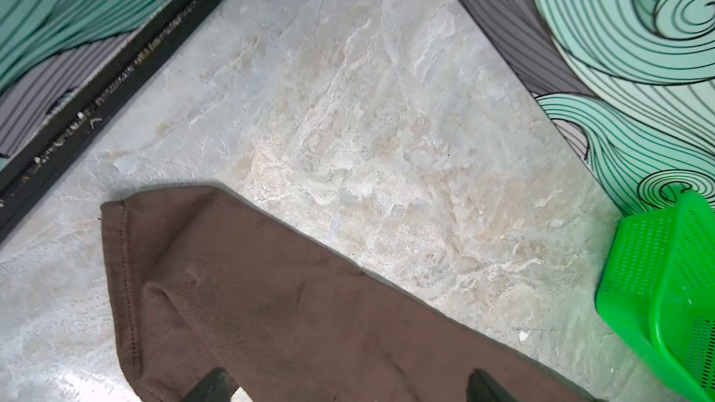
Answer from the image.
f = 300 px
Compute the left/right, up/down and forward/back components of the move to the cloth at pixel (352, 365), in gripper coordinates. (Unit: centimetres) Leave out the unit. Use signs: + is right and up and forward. [0.8, -21.3, 17.2]
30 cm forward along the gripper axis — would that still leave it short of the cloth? No.
